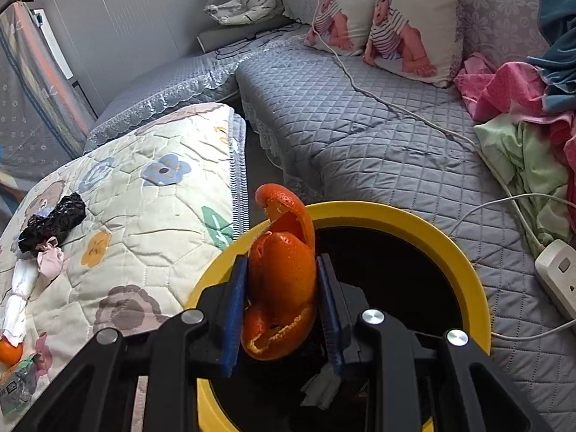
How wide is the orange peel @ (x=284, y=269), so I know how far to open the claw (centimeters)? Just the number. 2.7
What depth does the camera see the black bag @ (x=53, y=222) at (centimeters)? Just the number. 32.9
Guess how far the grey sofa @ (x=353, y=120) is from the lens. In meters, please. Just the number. 0.615
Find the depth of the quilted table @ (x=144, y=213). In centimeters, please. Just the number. 33.4
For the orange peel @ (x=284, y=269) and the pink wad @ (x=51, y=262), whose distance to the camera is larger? pink wad
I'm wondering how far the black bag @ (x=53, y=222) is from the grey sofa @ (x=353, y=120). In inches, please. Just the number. 24.3
